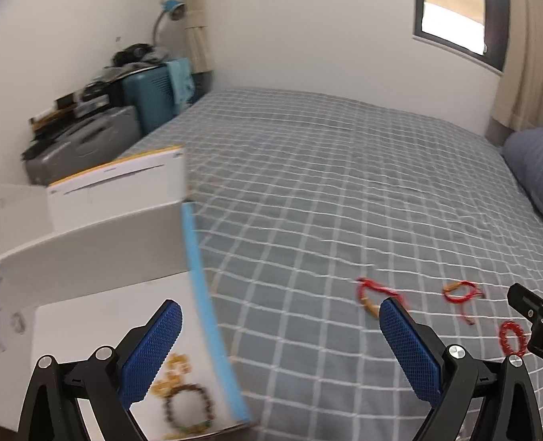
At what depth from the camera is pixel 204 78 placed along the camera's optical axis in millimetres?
1111

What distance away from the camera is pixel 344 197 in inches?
19.42

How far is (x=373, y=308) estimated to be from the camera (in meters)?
0.277

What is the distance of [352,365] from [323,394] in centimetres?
4.8

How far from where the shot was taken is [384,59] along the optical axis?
828mm

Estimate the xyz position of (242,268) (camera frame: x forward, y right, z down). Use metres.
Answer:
(0.338, -0.040, 0.067)

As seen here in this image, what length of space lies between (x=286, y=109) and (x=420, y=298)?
843 millimetres

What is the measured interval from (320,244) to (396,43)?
1.018 m

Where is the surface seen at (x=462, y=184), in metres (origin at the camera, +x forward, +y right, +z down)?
(0.582, 0.585, -0.122)

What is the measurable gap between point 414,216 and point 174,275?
0.462 metres

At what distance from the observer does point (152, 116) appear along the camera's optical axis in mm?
842

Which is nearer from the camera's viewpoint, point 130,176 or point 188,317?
point 188,317

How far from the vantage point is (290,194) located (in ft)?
1.632

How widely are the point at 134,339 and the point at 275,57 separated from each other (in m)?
1.219

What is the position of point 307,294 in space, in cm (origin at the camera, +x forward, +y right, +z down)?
(30.4, 4.6, 9.5)

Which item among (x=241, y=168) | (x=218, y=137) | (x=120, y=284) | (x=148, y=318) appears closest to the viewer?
(x=148, y=318)

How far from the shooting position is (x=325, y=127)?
0.812 m

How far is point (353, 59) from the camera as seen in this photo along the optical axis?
0.879m

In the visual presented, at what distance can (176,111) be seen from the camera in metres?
0.946

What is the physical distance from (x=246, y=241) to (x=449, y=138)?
0.951 m

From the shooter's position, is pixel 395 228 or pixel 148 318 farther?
pixel 395 228

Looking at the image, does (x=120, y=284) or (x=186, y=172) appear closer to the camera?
(x=120, y=284)

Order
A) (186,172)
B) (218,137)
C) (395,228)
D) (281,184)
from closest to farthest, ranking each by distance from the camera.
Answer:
(395,228) → (186,172) → (281,184) → (218,137)
